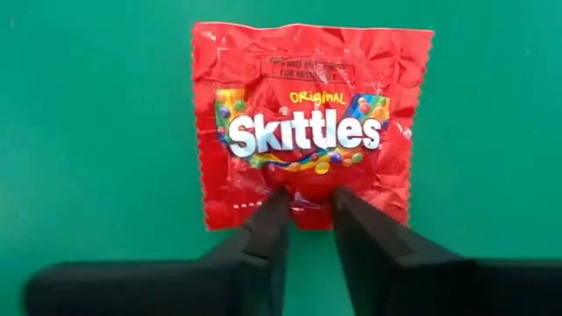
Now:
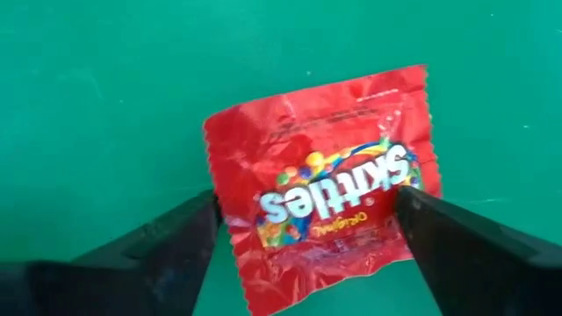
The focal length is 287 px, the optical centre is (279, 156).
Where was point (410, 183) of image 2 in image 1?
moved
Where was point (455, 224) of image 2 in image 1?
on the gripper
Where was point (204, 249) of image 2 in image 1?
on the gripper
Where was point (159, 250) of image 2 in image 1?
on the gripper
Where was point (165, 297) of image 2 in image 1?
on the gripper
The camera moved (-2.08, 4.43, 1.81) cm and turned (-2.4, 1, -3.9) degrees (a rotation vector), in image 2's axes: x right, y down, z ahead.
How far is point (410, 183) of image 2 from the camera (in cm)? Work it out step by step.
In image 1: it moved, so can't triangulate
Depth ~ 10.2 cm
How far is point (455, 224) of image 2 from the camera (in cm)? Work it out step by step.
In image 1: it moves with the camera, so can't triangulate
Depth ~ 7.5 cm
